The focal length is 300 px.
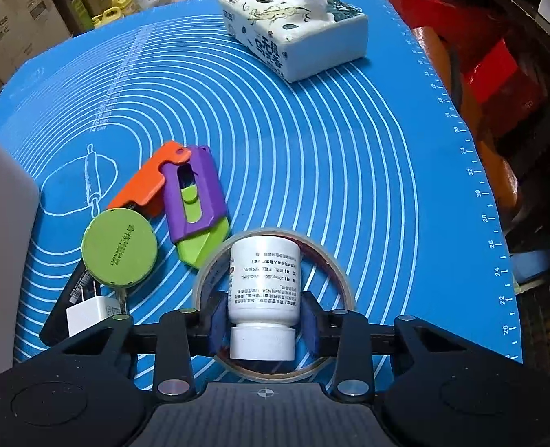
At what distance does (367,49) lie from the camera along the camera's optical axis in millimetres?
266

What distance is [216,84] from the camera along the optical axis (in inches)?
10.27

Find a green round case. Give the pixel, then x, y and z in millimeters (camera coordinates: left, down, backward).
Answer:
(119, 247), at (92, 14, -164)

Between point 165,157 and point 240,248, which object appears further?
point 165,157

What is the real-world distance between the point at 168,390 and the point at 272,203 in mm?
155

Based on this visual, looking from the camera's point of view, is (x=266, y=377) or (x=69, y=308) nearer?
(x=266, y=377)

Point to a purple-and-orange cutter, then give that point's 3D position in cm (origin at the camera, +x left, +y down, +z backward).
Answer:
(190, 196), at (5.4, -1.7, -18.9)

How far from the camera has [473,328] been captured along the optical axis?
0.497 feet

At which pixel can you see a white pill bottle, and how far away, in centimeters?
(265,281), 12.7 centimeters

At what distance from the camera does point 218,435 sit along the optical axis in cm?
4.3

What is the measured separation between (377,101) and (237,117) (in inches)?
4.65

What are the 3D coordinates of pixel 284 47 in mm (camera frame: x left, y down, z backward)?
(-8, -138, -211)

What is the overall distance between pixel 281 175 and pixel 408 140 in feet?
0.339

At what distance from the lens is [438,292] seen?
0.164 m

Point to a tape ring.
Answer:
[333,269]

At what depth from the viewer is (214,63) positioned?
0.909 ft

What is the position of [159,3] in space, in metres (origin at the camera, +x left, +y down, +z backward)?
(0.596, -1.174, -1.219)

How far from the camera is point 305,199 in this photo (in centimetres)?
20.0

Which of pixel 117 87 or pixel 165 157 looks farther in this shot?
pixel 117 87

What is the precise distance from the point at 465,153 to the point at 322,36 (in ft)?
0.486

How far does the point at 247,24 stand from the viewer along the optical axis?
23.8cm
